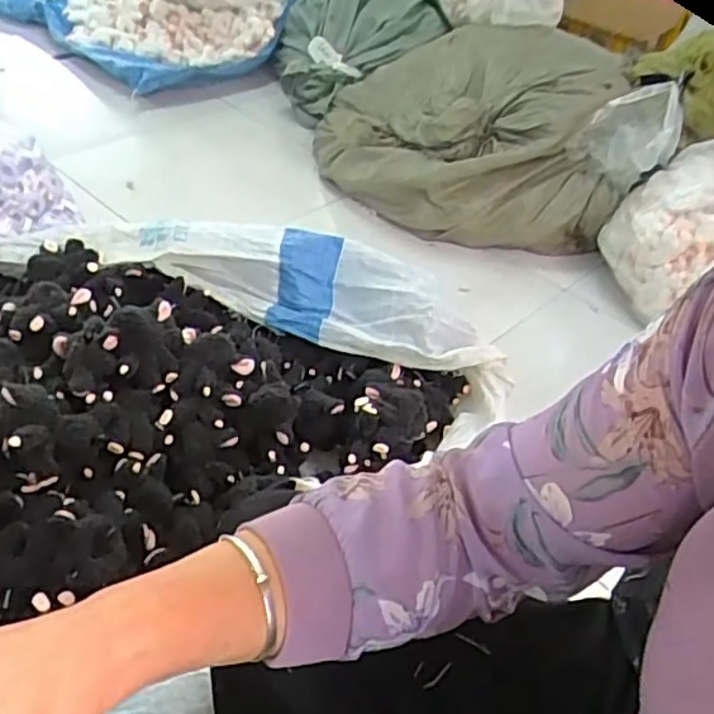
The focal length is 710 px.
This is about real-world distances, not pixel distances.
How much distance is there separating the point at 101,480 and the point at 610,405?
0.760 m

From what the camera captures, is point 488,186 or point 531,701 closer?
point 531,701

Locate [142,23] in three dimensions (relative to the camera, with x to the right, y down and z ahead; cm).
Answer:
(-66.3, -103.0, 217.9)

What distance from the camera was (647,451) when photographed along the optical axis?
0.329 metres

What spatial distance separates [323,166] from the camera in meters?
1.823

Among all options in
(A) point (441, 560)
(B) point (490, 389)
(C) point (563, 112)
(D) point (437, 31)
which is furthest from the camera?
(D) point (437, 31)

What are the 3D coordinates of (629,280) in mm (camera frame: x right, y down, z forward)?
(561, -157, 1450)

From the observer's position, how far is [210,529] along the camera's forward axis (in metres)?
0.992

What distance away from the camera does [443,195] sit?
1.559 metres

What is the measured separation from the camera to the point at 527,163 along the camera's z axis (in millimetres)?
1531

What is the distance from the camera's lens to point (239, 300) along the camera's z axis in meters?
1.255

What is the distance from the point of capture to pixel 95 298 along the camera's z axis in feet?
3.999

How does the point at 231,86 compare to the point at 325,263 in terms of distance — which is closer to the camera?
the point at 325,263

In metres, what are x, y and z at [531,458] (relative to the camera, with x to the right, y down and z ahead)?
(0.094, 0.055, 0.380)

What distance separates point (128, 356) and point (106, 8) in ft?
5.422

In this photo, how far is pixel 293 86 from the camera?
1980mm

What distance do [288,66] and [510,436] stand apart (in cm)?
186.9

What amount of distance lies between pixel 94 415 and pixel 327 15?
5.407 feet

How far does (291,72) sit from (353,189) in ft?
1.773

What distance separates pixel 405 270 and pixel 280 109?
1.023 metres

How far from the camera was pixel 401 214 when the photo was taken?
1587 millimetres

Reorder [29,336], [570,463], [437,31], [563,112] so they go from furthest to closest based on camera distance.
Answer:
1. [437,31]
2. [563,112]
3. [29,336]
4. [570,463]
